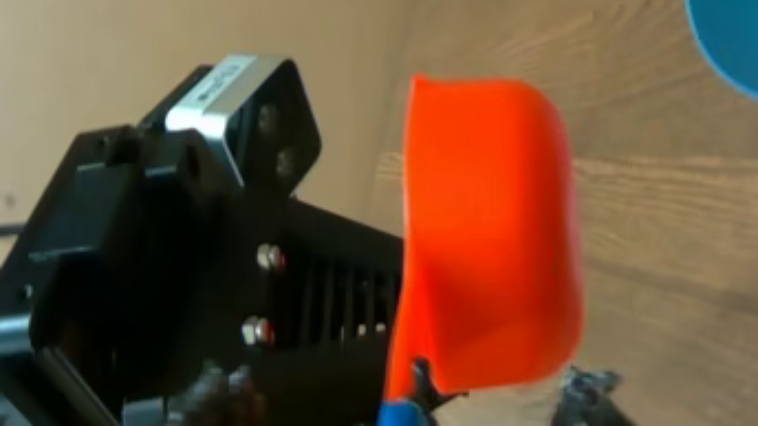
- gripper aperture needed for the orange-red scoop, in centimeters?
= 2.8
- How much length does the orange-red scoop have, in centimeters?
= 5.3
